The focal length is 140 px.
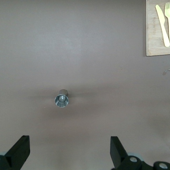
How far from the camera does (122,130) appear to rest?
658 millimetres

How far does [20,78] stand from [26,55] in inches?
3.99

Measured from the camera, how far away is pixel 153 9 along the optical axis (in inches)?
21.83

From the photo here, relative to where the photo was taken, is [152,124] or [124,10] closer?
[124,10]

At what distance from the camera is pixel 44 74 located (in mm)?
572

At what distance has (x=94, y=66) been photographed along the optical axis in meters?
0.59

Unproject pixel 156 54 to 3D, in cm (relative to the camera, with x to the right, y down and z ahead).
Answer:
(30.2, -12.9, 59.5)

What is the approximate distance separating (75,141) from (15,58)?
45.1 cm

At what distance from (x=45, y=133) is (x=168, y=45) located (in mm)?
657

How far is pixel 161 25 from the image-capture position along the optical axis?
1.853 ft

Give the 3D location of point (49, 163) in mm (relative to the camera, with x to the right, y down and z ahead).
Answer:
(-171, 380, 649)

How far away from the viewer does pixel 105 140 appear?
65.8 centimetres

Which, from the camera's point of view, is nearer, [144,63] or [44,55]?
[44,55]

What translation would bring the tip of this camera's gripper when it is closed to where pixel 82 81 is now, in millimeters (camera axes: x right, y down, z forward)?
(7, -77, 432)

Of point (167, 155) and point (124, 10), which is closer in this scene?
point (124, 10)

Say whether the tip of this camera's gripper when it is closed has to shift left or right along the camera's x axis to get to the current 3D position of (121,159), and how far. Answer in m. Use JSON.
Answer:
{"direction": "right", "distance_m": 0.048}

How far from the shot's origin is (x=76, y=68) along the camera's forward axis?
0.58 metres

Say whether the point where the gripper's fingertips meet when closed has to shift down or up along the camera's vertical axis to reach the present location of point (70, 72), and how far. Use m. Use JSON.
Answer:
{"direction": "up", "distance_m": 0.116}

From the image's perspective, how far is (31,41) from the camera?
0.54m

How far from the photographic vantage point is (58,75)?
57.9 centimetres

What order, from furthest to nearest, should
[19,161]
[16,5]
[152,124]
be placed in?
[152,124], [16,5], [19,161]

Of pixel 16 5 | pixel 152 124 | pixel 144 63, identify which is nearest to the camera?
pixel 16 5

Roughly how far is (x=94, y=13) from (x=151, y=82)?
0.39 metres

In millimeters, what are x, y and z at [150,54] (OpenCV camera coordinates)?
(281, -130, 597)

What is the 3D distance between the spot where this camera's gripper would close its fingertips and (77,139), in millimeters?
515

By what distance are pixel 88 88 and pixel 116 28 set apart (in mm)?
275

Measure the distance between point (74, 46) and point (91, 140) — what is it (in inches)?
17.21
